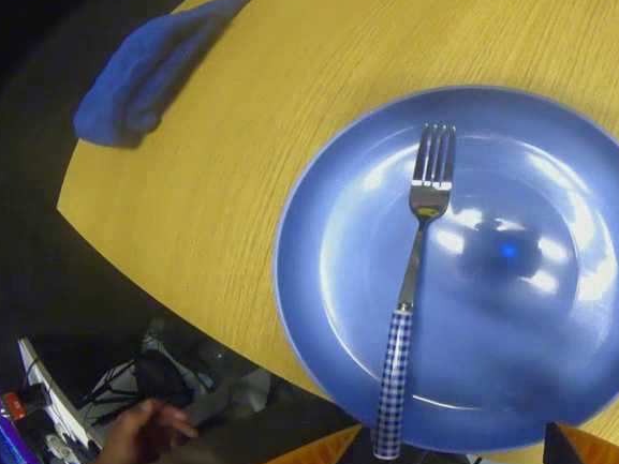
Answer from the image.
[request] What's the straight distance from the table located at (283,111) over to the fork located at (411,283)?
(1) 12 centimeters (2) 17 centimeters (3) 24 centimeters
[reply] (2)
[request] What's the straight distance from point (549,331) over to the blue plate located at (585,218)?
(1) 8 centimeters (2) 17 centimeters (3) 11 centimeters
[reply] (1)
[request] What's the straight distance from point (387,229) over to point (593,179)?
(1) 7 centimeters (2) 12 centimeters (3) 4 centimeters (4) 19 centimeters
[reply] (2)
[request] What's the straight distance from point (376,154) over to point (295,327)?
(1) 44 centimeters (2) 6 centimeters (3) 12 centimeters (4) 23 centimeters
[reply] (3)
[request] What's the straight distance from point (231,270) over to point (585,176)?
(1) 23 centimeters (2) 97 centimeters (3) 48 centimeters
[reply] (1)
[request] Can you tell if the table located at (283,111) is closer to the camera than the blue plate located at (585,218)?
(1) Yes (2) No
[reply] (2)
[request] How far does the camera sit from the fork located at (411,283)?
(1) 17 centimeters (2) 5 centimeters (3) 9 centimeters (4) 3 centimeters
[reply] (1)
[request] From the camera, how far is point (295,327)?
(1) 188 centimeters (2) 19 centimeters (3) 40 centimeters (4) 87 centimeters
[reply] (2)
